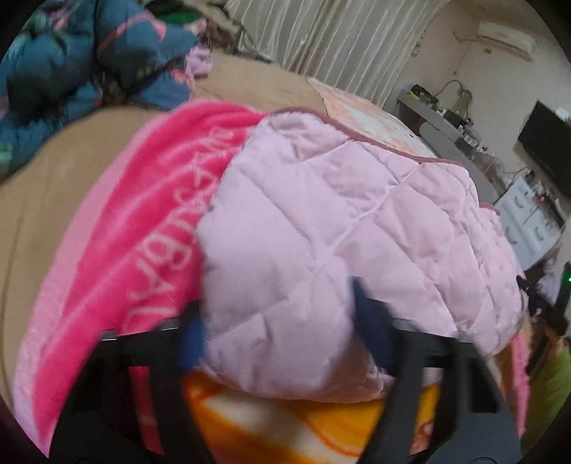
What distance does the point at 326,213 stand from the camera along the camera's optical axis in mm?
144

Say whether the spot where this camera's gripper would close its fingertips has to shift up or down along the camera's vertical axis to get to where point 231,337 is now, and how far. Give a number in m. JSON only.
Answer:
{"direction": "down", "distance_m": 0.022}

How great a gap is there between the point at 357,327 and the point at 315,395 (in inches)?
1.78

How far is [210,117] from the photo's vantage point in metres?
0.330

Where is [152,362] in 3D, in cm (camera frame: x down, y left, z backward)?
(4.5, 4.5, -5.4)

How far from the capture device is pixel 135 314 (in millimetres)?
130

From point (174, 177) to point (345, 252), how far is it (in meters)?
0.206

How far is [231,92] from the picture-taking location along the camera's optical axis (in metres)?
0.538

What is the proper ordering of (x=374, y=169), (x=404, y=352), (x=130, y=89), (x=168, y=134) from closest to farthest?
(x=404, y=352), (x=374, y=169), (x=168, y=134), (x=130, y=89)

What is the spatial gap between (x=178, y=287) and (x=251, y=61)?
1345 mm

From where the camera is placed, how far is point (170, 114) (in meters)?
0.289

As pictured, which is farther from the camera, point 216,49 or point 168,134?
point 216,49

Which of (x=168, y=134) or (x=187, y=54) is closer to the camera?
(x=168, y=134)

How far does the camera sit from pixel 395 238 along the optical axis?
0.465ft

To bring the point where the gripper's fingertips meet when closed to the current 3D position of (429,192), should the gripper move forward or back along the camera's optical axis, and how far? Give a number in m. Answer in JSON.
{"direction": "forward", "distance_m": 0.042}

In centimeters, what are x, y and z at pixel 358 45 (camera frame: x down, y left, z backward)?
(-191.5, -76.5, -161.5)

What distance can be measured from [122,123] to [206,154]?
0.745ft

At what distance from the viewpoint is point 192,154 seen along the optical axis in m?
0.269

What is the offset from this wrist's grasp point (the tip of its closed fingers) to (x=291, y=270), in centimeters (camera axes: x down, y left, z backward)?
(-1.3, -0.3, 1.8)

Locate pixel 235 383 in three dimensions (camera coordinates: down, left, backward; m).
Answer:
(0.085, 0.028, -0.096)

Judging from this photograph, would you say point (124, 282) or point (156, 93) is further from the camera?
point (156, 93)

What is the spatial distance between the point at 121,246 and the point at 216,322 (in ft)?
0.433

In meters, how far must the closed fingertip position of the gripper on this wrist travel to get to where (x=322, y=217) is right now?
0.049

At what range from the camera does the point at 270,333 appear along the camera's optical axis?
0.100 metres

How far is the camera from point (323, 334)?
10.0cm

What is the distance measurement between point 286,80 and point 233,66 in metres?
0.260

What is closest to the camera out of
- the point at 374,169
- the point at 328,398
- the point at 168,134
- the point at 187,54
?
the point at 328,398
